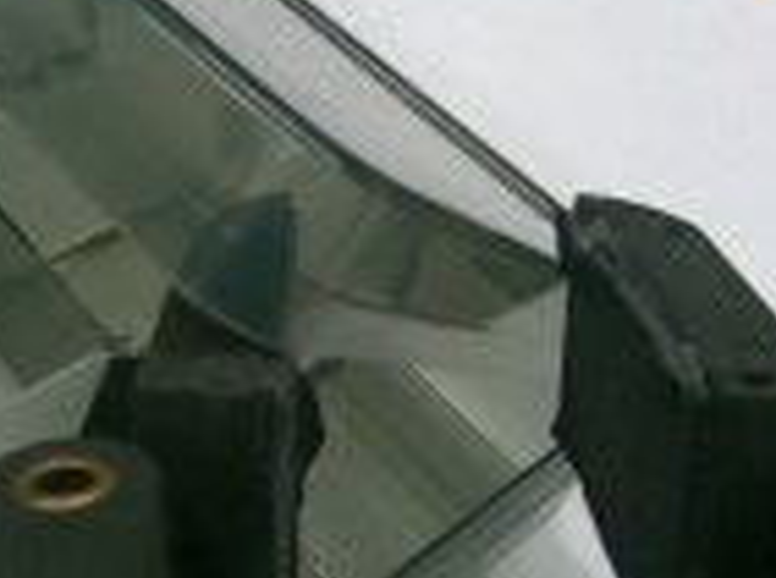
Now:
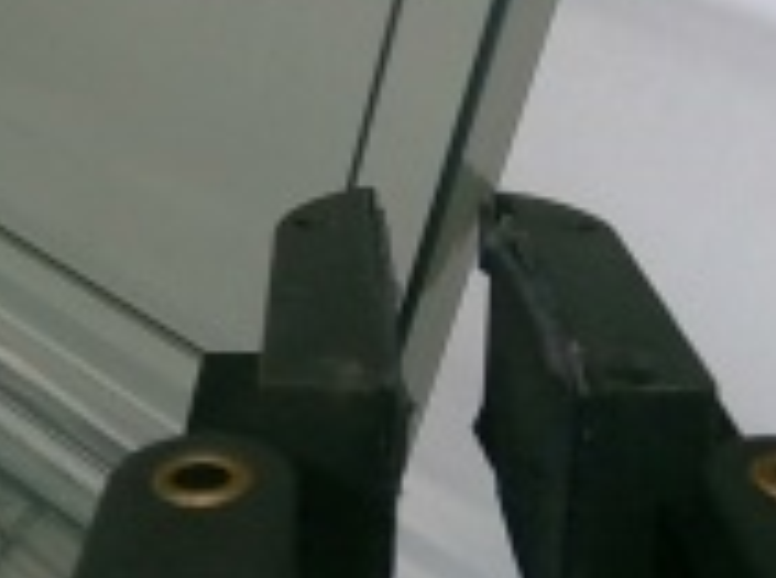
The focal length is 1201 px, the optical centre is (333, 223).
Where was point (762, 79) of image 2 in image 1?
out of view
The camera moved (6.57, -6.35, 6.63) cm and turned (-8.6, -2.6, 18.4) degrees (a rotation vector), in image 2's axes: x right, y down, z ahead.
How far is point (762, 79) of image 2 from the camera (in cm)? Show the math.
Same point in image 1: out of view, so can't triangulate
Estimated depth ≈ 20.8 cm
